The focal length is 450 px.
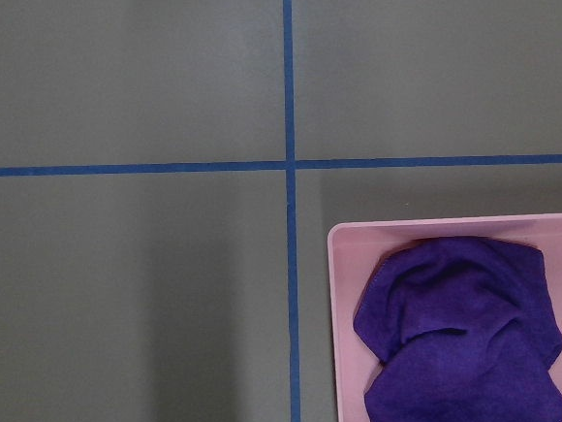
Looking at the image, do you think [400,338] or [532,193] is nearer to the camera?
[400,338]

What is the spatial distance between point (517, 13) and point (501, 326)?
1.174ft

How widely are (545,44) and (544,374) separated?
360 mm

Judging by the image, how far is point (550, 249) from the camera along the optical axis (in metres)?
0.467

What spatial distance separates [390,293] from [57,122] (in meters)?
0.411

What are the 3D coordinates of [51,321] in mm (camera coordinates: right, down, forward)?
(-241, 116, 479)

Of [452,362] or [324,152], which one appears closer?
[452,362]

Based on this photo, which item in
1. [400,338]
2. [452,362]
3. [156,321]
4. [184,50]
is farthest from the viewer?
[184,50]

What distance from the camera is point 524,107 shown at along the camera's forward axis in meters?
0.493

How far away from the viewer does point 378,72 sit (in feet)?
1.659

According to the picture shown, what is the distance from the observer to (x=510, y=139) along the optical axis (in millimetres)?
488

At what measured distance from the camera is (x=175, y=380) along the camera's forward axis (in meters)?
0.466

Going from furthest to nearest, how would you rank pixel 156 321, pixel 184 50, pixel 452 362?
pixel 184 50 > pixel 156 321 > pixel 452 362

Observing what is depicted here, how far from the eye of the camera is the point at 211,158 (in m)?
0.498

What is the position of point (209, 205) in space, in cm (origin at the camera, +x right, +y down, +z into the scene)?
(-7.8, -0.6, 49.1)

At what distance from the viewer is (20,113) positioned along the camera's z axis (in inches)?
20.23

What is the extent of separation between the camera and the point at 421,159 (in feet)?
1.607

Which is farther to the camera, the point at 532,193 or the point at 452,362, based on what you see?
the point at 532,193

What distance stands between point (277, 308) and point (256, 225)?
0.300 feet

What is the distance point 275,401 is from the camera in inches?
18.07

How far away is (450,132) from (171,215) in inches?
12.59

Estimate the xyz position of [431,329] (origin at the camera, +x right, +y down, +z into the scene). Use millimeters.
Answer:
(140, 110, 414)

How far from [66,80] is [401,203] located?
1.324ft
